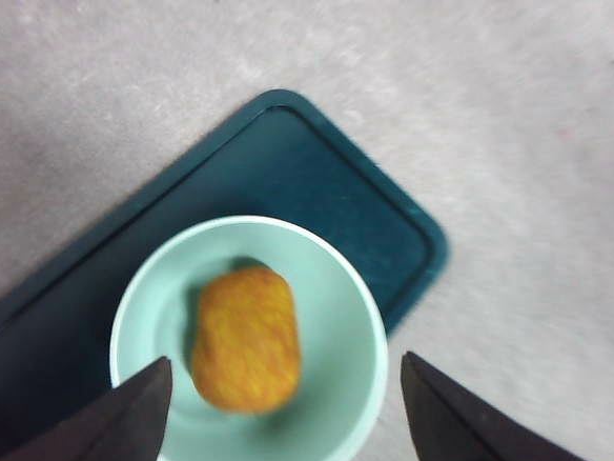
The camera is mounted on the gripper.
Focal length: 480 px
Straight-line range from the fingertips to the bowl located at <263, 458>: 11.8 cm.
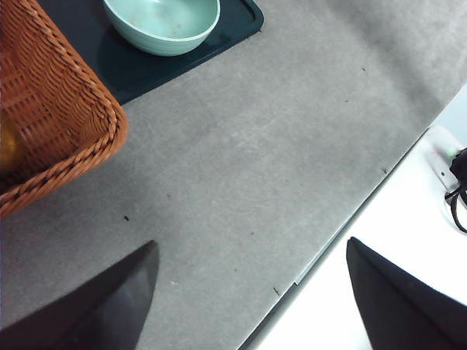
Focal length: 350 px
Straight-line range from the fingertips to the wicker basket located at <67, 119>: 26.6 cm.
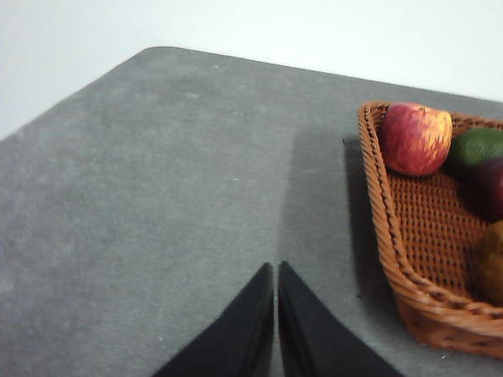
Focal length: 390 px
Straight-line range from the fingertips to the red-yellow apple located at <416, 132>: 28.7 cm.
